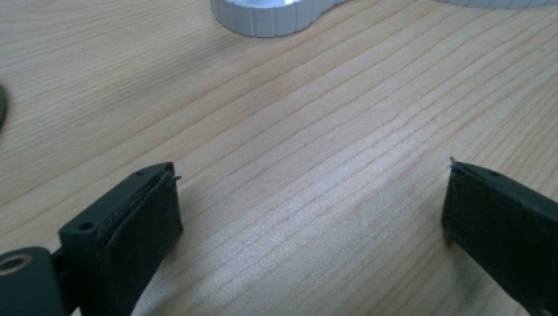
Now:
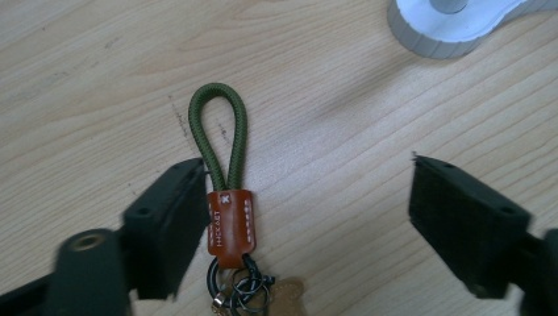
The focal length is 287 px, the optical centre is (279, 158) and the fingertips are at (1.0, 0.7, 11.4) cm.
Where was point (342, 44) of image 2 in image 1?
[156, 30]
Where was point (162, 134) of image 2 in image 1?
out of view
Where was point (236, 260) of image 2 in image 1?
out of view
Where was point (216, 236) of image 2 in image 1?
out of view
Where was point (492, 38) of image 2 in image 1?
[326, 18]
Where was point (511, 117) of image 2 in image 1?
[354, 90]
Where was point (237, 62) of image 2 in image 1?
[19, 53]
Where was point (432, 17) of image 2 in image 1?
out of view
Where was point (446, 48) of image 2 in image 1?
[265, 19]
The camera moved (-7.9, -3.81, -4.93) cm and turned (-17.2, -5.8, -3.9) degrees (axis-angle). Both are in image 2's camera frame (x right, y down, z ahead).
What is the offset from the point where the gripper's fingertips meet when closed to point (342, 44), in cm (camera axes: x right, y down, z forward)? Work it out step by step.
Match in image 1: (156, 30)
Lens distortion: small
Without the rotation = (156, 30) rotated by (17.2, 5.8, 3.9) degrees = (181, -94)
Parallax in x = 181 - 342 = -161 px
Pixels from centre = 181 - 279 = -98 px
Depth = (focal length × move right - pixels from centre × move ahead) / parallax = (287 × (-7.9) - (-98) × (-4.93)) / (-161) = (-2267.3 - 483.14) / (-161) = -2750.44 / (-161) = 17.1 cm
Right of the camera = (x - centre x) × depth / focal length = (342 - 279) × 17.1 / 287 = 3.8 cm
Down from the camera = (y - centre y) × depth / focal length = (44 - 158) × 17.1 / 287 = -6.8 cm
From the fingertips = (right, down, depth) - fingertips = (3.8, -6.8, 17.1) - (1.0, 0.7, 11.4) = (2.8, -7.5, 5.7) cm
Between the fingers? no
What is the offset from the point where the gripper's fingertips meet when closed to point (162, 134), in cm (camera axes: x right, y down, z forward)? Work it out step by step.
Match in image 1: out of view, so can't triangulate
Estimated depth ≈ 16.9 cm
Right of the camera = (x - centre x) × depth / focal length = (162 - 279) × 16.9 / 287 = -6.9 cm
Down from the camera = (y - centre y) × depth / focal length = (134 - 158) × 16.9 / 287 = -1.4 cm
From the fingertips = (right, down, depth) - fingertips = (-6.9, -1.4, 16.9) - (1.0, 0.7, 11.4) = (-7.9, -2.1, 5.5) cm
Between the fingers? no
